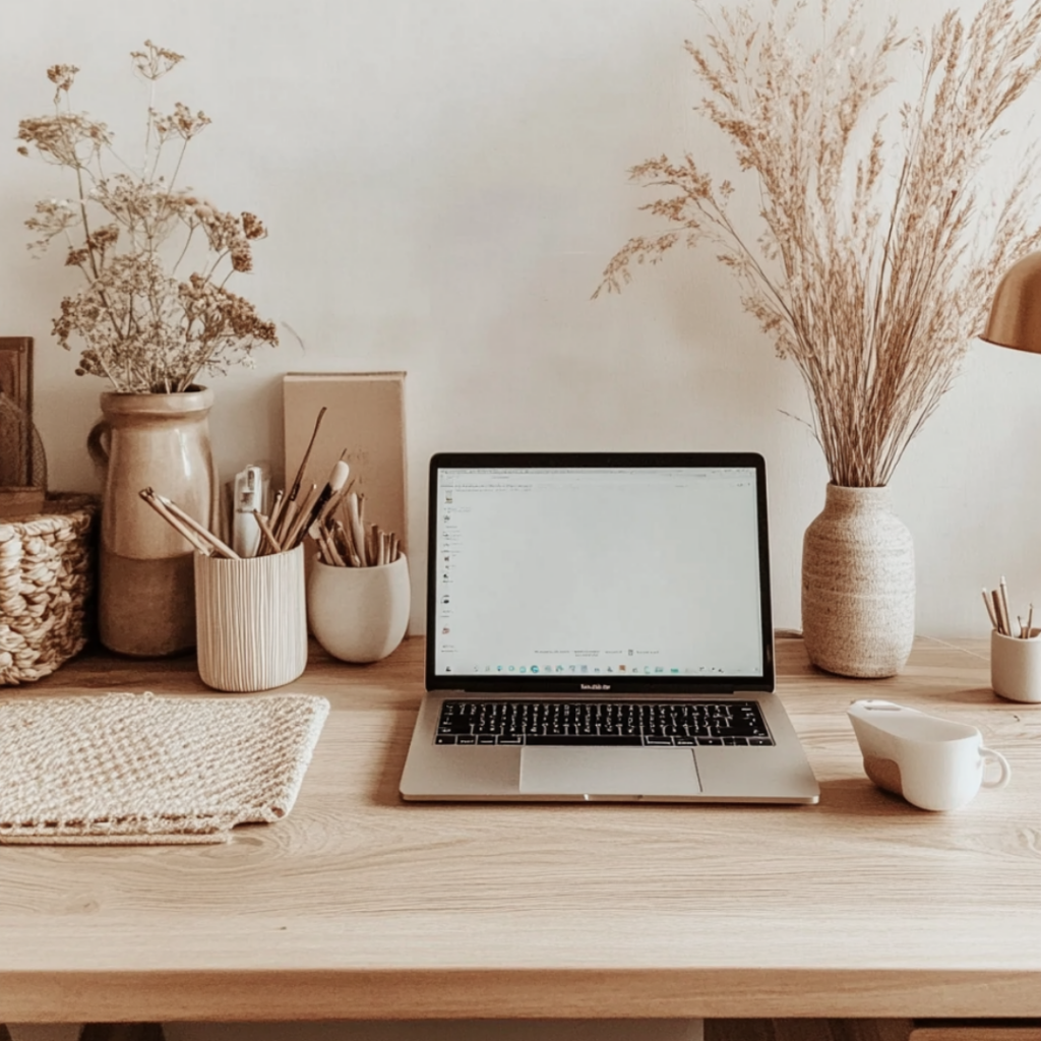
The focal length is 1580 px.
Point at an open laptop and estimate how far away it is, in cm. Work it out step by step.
Location: (601, 634)
Endpoints: (429, 522), (816, 784)
Span in pixels = sqrt((816 - 429)^2 + (784 - 522)^2) = 467 px
Actual span ≈ 39.1 cm
Depth = focal length * actual span / span in pixels = 1580 * 39.1 / 467 = 132.3 cm
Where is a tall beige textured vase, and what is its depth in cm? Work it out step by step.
Location: (137, 529)
Endpoints: (141, 656), (159, 393)
Span in pixels = sqrt((159 - 141)^2 + (656 - 393)^2) = 264 px
Actual span ≈ 23.0 cm
Depth = focal length * actual span / span in pixels = 1580 * 23.0 / 264 = 137.7 cm
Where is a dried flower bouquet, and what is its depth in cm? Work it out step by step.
Location: (142, 247)
Endpoints: (74, 66), (189, 384)
Span in pixels = sqrt((189 - 74)^2 + (384 - 66)^2) = 338 px
Actual span ≈ 29.5 cm
Depth = focal length * actual span / span in pixels = 1580 * 29.5 / 338 = 137.9 cm
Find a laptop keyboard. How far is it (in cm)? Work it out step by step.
Location: (603, 725)
Endpoints: (437, 725), (766, 725)
Span in pixels = 766 - 437 = 329 px
Actual span ≈ 26.0 cm
Depth = focal length * actual span / span in pixels = 1580 * 26.0 / 329 = 124.9 cm
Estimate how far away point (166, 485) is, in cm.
136.8
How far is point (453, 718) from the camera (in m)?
1.263
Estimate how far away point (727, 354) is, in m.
1.465
